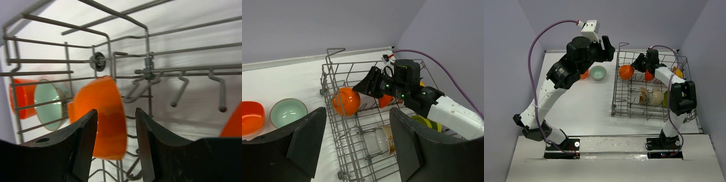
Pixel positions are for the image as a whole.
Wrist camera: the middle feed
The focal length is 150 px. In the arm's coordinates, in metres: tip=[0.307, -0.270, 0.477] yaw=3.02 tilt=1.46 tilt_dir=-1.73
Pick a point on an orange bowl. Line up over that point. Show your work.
Orange bowl: at (346, 101)
Going straight down, the gripper lands at: (321, 163)
Offset right in the picture ≈ 0.052 m
Offset up in the picture ≈ 0.195 m
Picture right, in the arm's axes = (cos(yaw), sin(yaw)) = (cos(3.02), sin(3.02)) = (-0.993, 0.121)
Picture up, in the arm's axes = (-sin(yaw), cos(yaw)) = (-0.121, -0.993)
Move = offset right × picture right + offset up × picture up = 0.052 × (-0.993, 0.121) + 0.195 × (-0.121, -0.993) = (-0.075, -0.187) m
Goal = tip + move = (0.307, -0.270) + (-0.075, -0.187) = (0.232, -0.457) m
Length of the move = √((-0.075)² + (-0.187)²) = 0.201 m
Lined up to begin with (within 0.02 m)? 0.201 ≥ 0.02, so no
